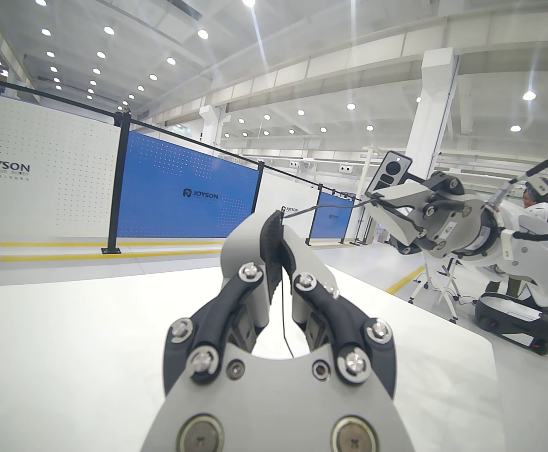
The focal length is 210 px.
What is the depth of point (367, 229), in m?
5.88
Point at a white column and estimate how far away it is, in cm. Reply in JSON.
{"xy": [440, 65], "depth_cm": 265.9}
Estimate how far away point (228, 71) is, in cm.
535.0
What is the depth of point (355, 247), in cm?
517.9
